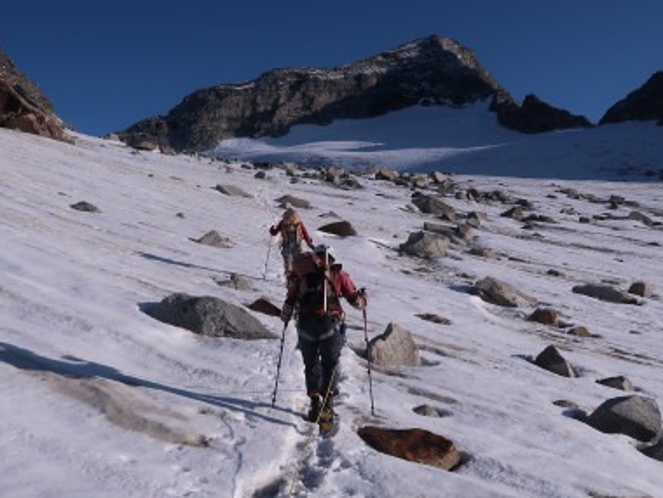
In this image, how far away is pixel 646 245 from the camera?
972 inches

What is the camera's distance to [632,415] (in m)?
6.67

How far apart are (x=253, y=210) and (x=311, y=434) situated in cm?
1703

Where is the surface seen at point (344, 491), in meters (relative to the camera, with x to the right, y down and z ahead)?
(0.10, 1.78, 4.57)

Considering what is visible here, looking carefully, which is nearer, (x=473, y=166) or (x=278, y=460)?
(x=278, y=460)

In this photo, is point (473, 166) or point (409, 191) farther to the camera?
point (473, 166)

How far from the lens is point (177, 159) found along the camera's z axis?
39.3m

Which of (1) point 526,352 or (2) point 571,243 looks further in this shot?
(2) point 571,243

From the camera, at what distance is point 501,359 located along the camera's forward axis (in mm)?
8946

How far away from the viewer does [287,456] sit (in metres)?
5.03

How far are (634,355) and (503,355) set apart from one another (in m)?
2.69

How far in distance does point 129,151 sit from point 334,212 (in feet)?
62.7

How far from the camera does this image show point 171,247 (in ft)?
43.0

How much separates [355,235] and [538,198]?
25885mm

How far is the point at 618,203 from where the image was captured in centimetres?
3909

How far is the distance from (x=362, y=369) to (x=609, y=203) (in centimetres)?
3549

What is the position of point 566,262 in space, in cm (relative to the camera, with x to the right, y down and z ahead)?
(712, 43, 1926)

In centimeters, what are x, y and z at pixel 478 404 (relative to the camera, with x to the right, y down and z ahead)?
(162, 171, 692)

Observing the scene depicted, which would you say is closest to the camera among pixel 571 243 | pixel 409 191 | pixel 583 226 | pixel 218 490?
pixel 218 490

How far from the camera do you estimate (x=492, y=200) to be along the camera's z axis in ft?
122

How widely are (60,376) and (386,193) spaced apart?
1186 inches

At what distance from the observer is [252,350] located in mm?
7579

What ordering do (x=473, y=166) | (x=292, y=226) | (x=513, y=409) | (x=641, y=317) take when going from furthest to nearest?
(x=473, y=166) > (x=641, y=317) > (x=292, y=226) > (x=513, y=409)
